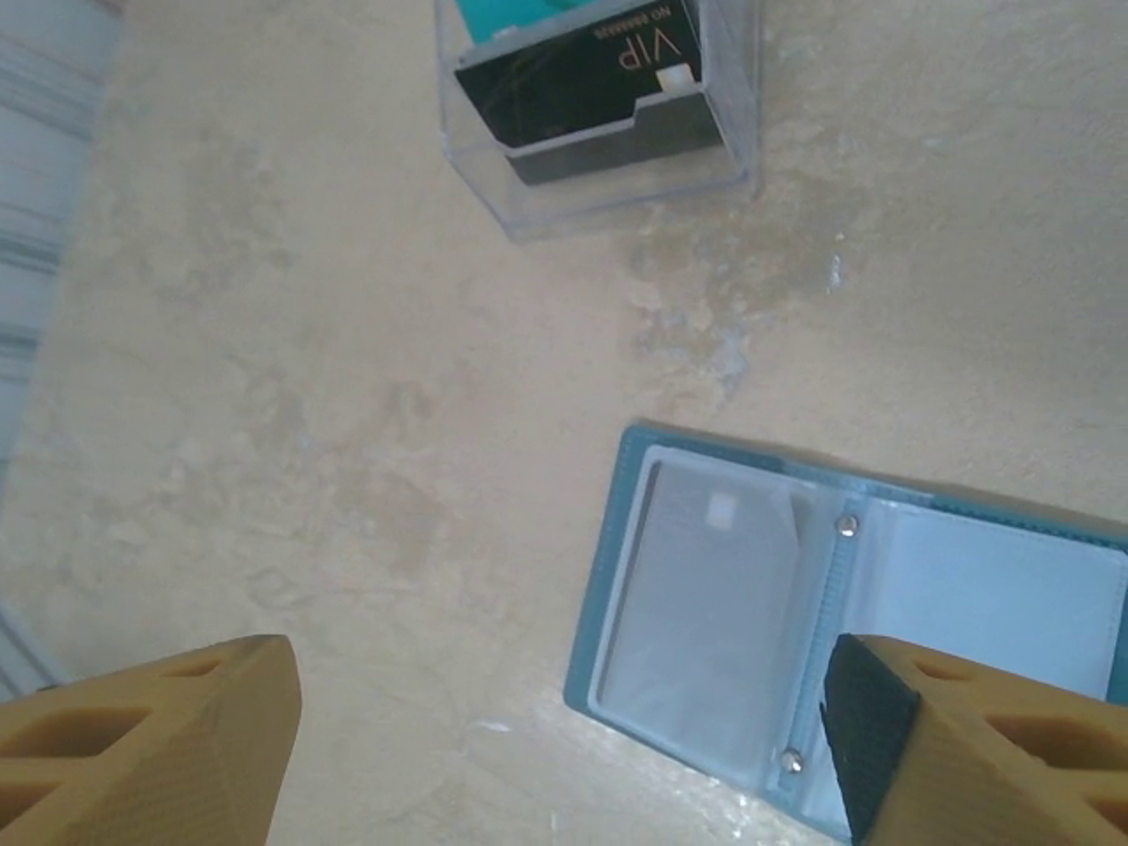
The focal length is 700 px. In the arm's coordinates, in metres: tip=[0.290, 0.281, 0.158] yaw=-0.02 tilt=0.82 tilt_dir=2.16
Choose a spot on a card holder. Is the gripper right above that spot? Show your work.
Card holder: pixel (742, 556)
Going straight down, the gripper lands at: (803, 599)
Error right in the image: about -0.017 m
Error up in the image: about 0.013 m
Image right, in the arm's axes = (cos(yaw), sin(yaw)) = (cos(-0.02), sin(-0.02)) = (1.000, -0.020)
Image up, in the arm's axes = (-sin(yaw), cos(yaw)) = (0.020, 1.000)
Move = error right * image right + error up * image up = -0.017 * (1.000, -0.020) + 0.013 * (0.020, 1.000) = (-0.017, 0.013) m
Goal = tip + move = (0.290, 0.281) + (-0.017, 0.013) = (0.273, 0.294) m
Distance to move = sqrt((-0.017)^2 + 0.013^2) = 0.021 m
Lined up (within 0.02 m)? 0.021 >= 0.02, so no
